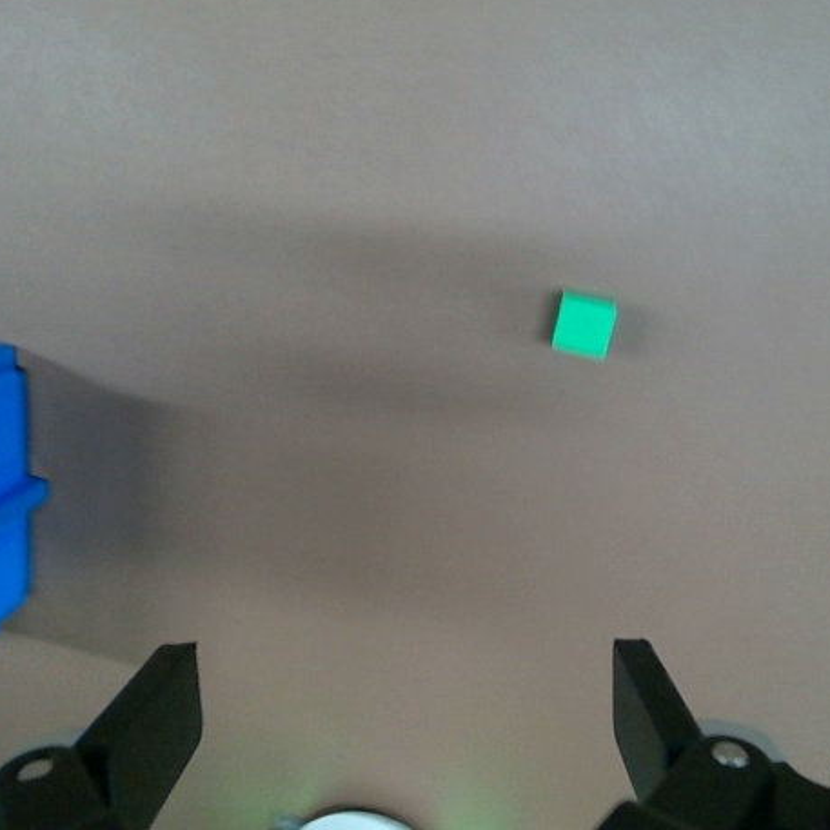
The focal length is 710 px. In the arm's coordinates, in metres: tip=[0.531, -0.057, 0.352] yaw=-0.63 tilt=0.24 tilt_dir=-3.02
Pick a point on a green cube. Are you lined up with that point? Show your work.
Green cube: at (583, 329)
Spot straight below the gripper: (520, 343)
Offset right in the picture ≈ 0.043 m
Offset up in the picture ≈ 0.017 m
Picture right, in the arm's axes = (cos(yaw), sin(yaw)) = (cos(-0.63), sin(-0.63)) = (0.808, -0.589)
Picture up, in the arm's axes = (-sin(yaw), cos(yaw)) = (0.589, 0.808)
Move = offset right * picture right + offset up * picture up = 0.043 * (0.808, -0.589) + 0.017 * (0.589, 0.808) = (0.045, -0.012) m
New position = tip + move = (0.531, -0.057) + (0.045, -0.012) = (0.576, -0.069) m
Distance to move = sqrt(0.045^2 + (-0.012)^2) = 0.047 m
Lined up (within 0.02 m)? 0.047 >= 0.02, so no
